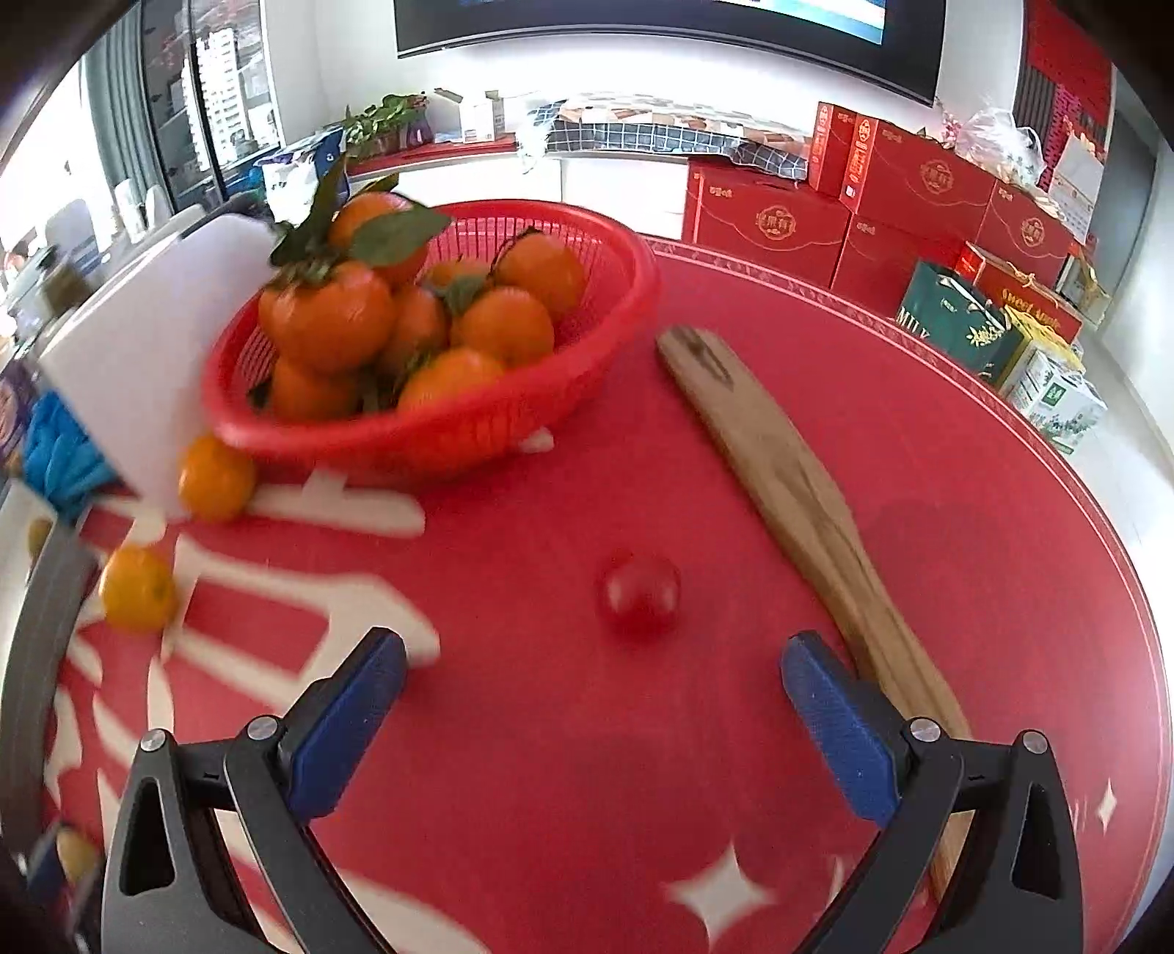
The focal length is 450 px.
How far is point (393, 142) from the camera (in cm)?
118.2
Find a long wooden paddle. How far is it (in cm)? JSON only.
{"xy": [805, 511], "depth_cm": 12.9}
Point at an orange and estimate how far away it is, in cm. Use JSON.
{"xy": [218, 475], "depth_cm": 12.0}
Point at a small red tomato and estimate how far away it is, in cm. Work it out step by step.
Location: (637, 588)
Opposite edges: (600, 592), (679, 596)
Size in pixels = √((679 - 600)² + (596 - 592)²) = 79 px
Actual size ≈ 2.0 cm
Depth = focal length · actual size / size in pixels = 450 · 2.0 / 79 = 11.4 cm
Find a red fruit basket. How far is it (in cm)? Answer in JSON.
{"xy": [548, 385], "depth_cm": 10.2}
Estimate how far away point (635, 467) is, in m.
0.15
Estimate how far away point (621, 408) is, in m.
0.17
